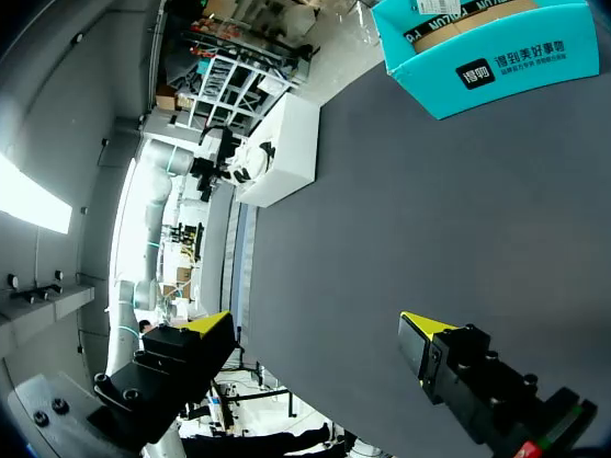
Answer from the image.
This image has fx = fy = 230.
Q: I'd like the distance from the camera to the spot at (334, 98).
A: 693 mm
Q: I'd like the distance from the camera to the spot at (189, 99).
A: 3555 mm
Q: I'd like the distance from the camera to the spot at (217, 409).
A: 1424 mm
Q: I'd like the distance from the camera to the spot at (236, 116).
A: 4226 mm
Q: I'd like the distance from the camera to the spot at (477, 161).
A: 289 mm
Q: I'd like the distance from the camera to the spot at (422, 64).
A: 239 mm
